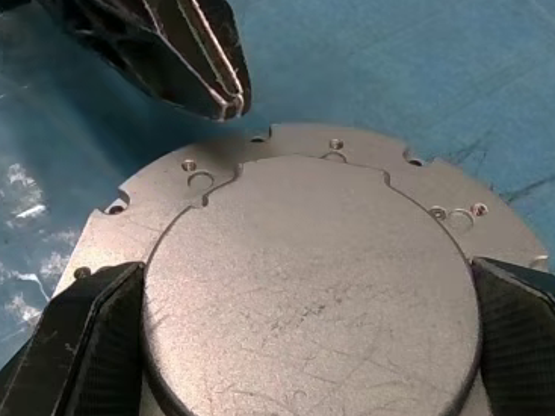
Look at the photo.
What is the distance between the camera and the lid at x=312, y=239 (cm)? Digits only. 10.1
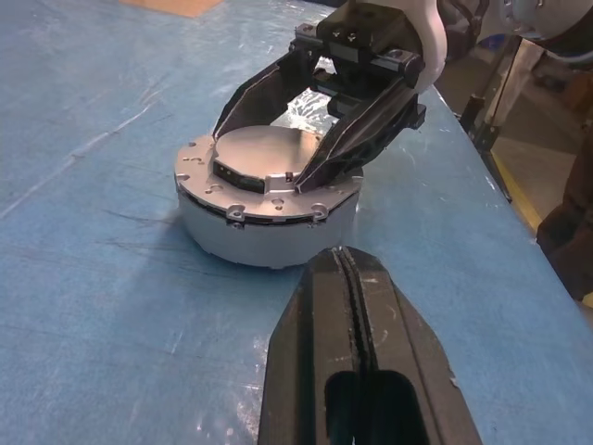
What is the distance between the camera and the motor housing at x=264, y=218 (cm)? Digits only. 15.4
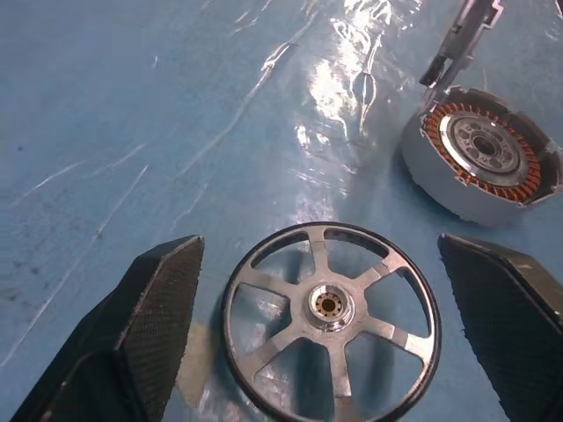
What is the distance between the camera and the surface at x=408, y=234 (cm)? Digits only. 19.4
